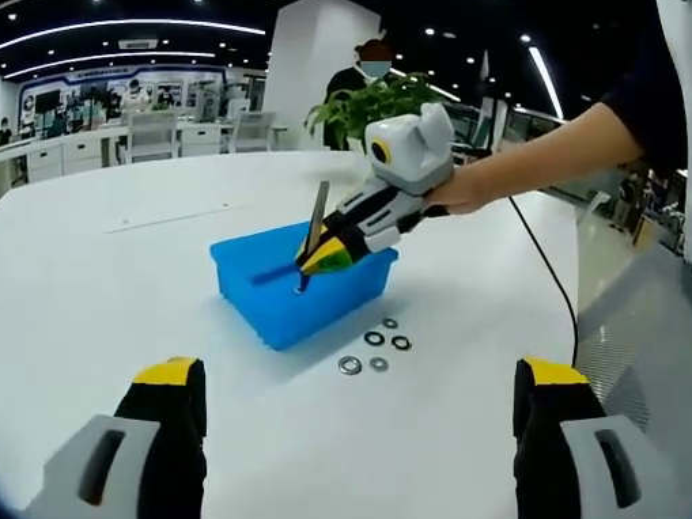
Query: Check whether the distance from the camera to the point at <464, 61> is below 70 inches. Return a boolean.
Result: False
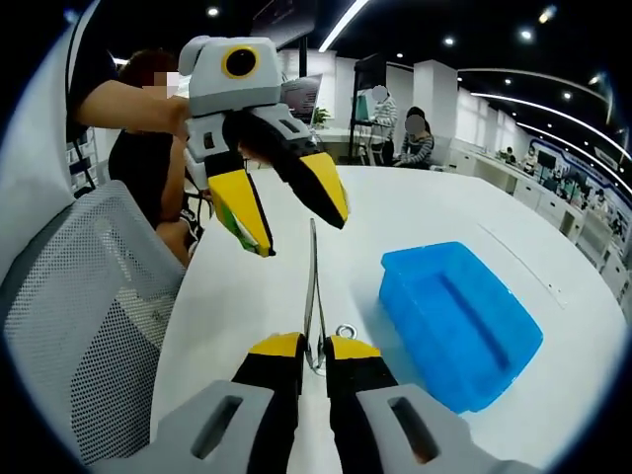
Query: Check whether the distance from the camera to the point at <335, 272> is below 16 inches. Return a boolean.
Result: True
